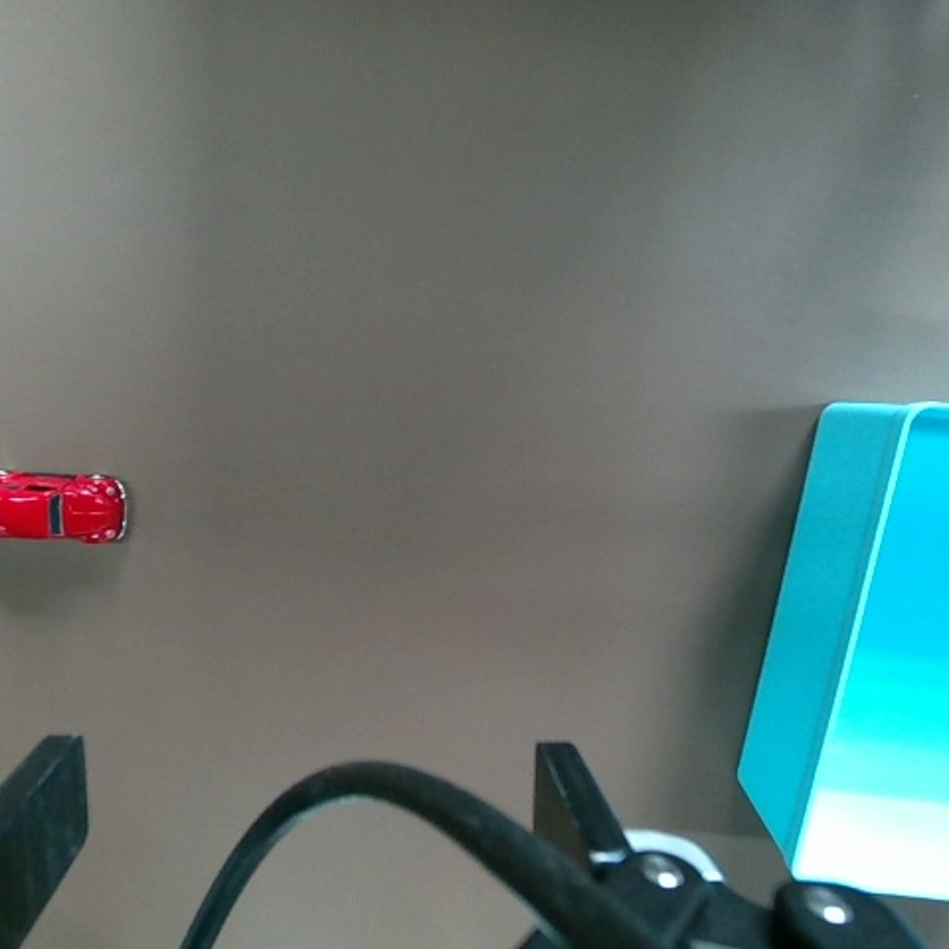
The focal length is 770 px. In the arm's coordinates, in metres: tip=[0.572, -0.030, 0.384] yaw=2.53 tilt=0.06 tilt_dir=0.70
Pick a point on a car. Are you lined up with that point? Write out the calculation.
Car: at (30, 505)
Where the gripper would land: (316, 756)
Gap right in the picture: about -0.200 m
Gap up in the picture: about -0.008 m, ignoring height (the point only appears above the landing spot because of the viewpoint)
Picture right, in the arm's axes = (cos(yaw), sin(yaw)) = (cos(2.53), sin(2.53)) = (-0.819, 0.574)
Picture up, in the arm's axes = (-sin(yaw), cos(yaw)) = (-0.574, -0.819)
Move = gap right * picture right + gap up * picture up = -0.200 * (-0.819, 0.574) + (-0.008) * (-0.574, -0.819) = (0.168, -0.108) m
New position = tip + move = (0.572, -0.030) + (0.168, -0.108) = (0.740, -0.138) m
Length of the move = sqrt(0.168^2 + (-0.108)^2) = 0.200 m
Lined up (within 0.02 m)? 0.200 >= 0.02, so no
